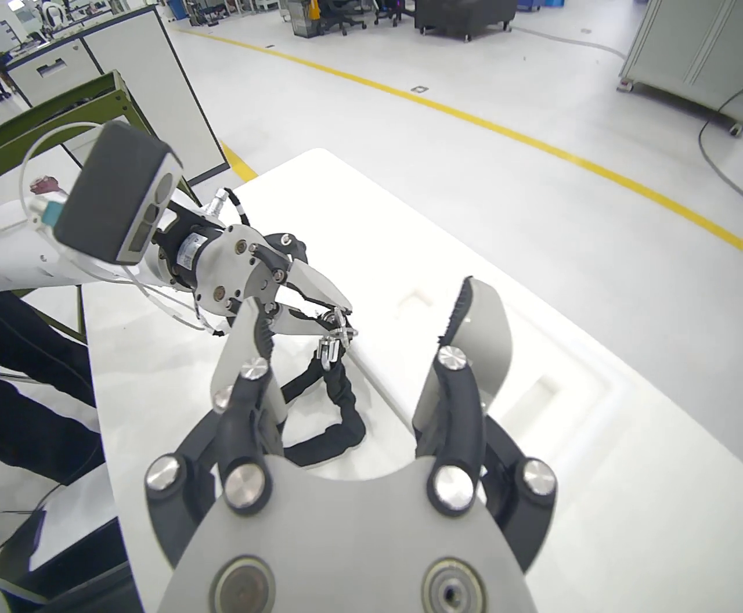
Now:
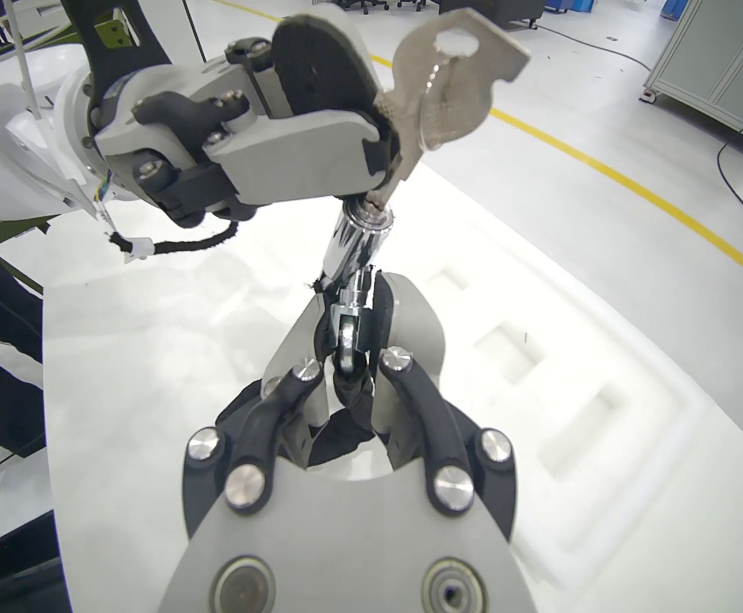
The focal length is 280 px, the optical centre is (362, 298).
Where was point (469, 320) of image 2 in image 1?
[433, 331]
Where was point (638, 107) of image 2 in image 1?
[616, 98]
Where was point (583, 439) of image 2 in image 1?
[523, 418]
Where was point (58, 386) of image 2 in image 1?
[111, 411]
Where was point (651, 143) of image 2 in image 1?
[631, 132]
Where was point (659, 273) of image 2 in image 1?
[645, 260]
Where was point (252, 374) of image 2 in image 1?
hidden
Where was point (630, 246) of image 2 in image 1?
[615, 237]
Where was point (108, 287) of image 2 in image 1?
[144, 327]
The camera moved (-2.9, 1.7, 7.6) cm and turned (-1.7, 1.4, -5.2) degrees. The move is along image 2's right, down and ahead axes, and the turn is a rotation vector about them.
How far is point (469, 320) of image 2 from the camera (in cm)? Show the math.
Same point in image 1: (433, 331)
Lens distortion: small
With the camera's turn undone = (433, 331) rotated by (1.7, -1.4, 5.2) degrees = (423, 328)
Parallax in x = 423 - 469 = -46 px
Pixels from centre = 423 - 362 = 61 px
Depth = (focal length * move right - pixels from centre * move ahead) / parallax = (280 * (-2.9) - 61 * 7.6) / (-46) = (-812 - 463.6) / (-46) = -1275.6 / (-46) = 27.7 cm
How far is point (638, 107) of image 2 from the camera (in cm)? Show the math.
Same point in image 1: (616, 98)
Lens distortion: too large to triangulate
Estimated depth ≈ 182.1 cm
